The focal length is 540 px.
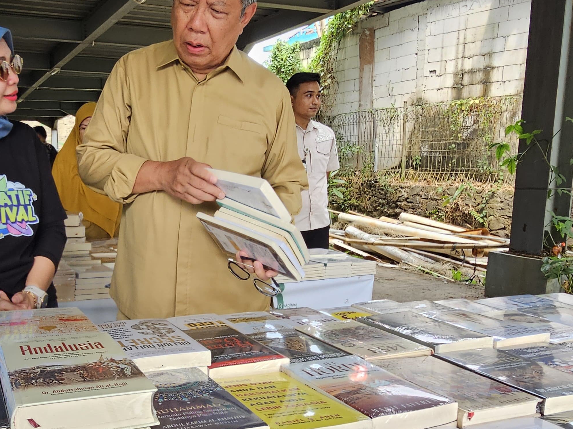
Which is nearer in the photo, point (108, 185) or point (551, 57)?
point (108, 185)

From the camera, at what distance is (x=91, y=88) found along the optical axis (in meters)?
12.1

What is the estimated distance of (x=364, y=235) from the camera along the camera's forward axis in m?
9.64

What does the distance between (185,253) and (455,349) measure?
0.87 metres

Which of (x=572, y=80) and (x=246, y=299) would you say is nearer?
(x=246, y=299)

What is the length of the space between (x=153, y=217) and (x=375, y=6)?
11253mm

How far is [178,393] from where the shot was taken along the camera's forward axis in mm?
959

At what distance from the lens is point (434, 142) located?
11051 mm

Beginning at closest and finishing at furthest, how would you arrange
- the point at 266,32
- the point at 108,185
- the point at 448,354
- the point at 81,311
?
the point at 81,311 < the point at 448,354 < the point at 108,185 < the point at 266,32

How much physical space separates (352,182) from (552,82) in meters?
7.68

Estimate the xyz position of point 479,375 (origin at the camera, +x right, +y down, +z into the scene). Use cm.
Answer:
(42, 36, 131)

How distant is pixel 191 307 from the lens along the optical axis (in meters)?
1.85

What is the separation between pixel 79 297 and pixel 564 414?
2.72 m

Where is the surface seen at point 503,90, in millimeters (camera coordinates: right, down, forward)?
(3500, -2052, 10205)

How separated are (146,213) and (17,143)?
542mm

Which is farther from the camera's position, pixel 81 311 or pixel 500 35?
pixel 500 35

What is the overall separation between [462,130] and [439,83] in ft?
3.54

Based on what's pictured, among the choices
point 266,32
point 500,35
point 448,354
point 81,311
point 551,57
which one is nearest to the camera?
point 81,311

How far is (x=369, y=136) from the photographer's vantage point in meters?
12.1

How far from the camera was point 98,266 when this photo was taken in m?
3.37

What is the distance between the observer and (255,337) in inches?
53.3

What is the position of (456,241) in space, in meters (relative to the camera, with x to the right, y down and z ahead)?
(2.47, 0.44, 8.88)

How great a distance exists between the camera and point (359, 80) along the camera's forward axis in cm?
1247
